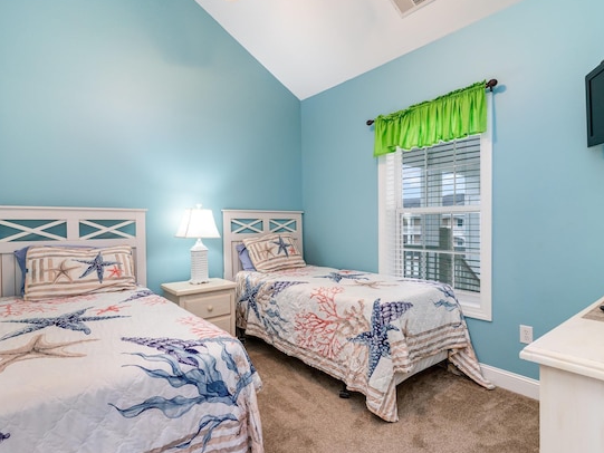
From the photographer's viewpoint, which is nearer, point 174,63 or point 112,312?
point 112,312

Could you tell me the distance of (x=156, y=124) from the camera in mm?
2945

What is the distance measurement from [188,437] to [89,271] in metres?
1.56

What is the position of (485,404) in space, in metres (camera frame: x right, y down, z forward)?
(1.13, 1.09, 1.99)

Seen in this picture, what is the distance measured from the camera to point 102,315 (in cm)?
169

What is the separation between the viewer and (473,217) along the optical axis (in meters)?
2.47

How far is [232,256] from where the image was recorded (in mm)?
3325

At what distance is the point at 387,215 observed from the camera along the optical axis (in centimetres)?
300

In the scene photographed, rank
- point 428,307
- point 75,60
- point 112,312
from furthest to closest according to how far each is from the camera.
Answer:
1. point 75,60
2. point 428,307
3. point 112,312

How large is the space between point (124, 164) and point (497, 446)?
316 centimetres

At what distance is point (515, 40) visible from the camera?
7.06ft

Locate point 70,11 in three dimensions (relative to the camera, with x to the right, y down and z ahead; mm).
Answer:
(-1745, -1625, 2564)

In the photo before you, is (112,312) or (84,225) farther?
(84,225)

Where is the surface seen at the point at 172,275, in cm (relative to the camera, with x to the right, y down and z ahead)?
(-117, 44, 303)

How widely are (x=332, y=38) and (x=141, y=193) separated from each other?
217 cm

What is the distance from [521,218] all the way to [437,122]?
3.06 feet

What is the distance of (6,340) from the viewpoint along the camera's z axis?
1335 millimetres

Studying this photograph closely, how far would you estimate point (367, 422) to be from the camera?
1831 millimetres

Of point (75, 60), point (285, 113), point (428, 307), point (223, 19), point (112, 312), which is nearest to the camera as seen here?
point (112, 312)

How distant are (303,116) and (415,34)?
5.21 feet

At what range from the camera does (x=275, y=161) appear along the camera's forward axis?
12.2 feet

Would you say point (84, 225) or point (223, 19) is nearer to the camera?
point (84, 225)

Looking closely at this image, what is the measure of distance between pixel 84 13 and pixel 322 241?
9.29ft
